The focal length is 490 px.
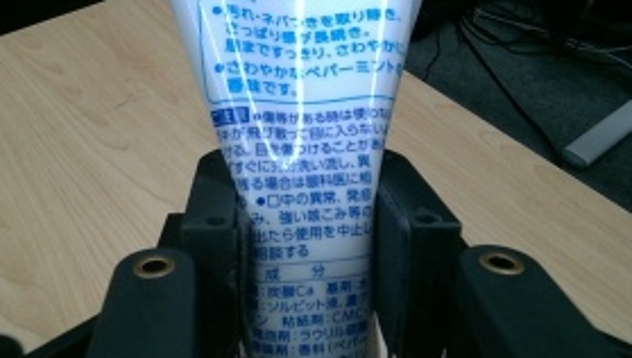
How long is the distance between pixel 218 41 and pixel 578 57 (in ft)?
6.036

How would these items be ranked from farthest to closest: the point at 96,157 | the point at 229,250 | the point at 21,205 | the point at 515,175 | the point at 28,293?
the point at 515,175
the point at 96,157
the point at 21,205
the point at 28,293
the point at 229,250

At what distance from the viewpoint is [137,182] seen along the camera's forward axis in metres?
0.338

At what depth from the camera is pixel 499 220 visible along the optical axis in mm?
353

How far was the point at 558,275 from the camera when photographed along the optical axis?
1.085 feet

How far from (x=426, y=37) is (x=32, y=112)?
147.7 cm

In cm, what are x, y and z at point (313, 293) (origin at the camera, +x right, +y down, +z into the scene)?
(-0.1, 1.9, 8.5)

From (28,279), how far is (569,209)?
0.361 meters

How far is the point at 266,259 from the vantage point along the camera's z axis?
83 millimetres

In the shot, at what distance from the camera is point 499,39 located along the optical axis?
167.5 centimetres

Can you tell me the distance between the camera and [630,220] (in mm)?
367

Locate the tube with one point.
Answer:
(302, 48)

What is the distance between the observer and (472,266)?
0.071 metres

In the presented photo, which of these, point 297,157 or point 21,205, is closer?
point 297,157

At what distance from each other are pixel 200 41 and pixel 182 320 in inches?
1.78

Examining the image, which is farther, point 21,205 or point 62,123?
point 62,123

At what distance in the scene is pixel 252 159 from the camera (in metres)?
0.081

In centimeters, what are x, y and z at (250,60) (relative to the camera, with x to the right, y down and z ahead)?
(-1.1, -2.0, 7.9)
